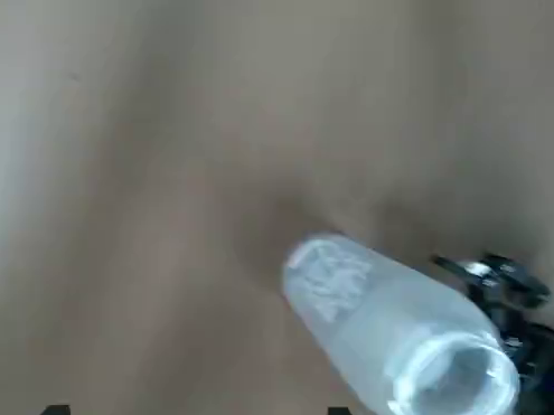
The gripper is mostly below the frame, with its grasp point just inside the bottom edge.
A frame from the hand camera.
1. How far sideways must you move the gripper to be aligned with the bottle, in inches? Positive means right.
+4
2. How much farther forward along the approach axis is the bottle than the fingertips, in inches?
3
